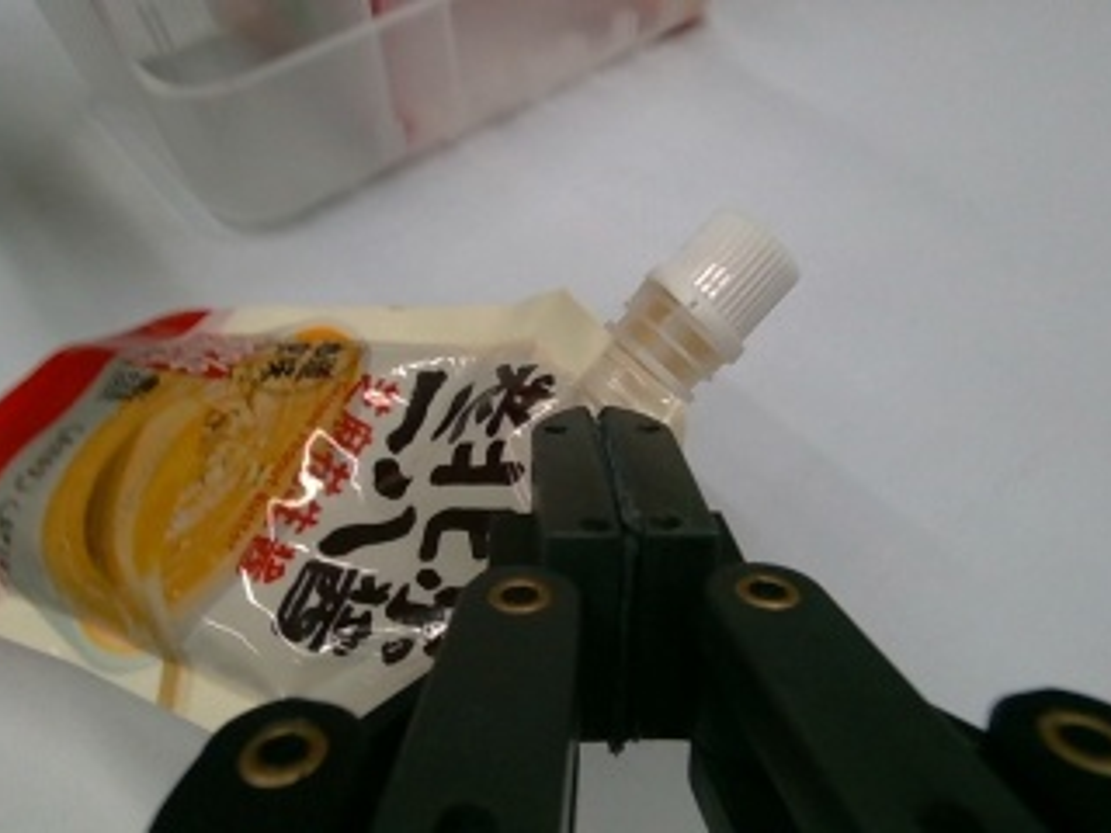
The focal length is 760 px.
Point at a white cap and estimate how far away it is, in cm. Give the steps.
Pixel: (727, 275)
Edges: (695, 314), (774, 240)
Apparent size = √((774 - 695)² + (314 - 240)²) = 108 px
Physical size ≈ 1.5 cm
Distance from the camera = focal length · physical size / apparent size = 760 · 1.5 / 108 = 10.6 cm
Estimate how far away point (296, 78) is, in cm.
19.3
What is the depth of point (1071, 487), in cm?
17.0
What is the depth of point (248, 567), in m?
0.125
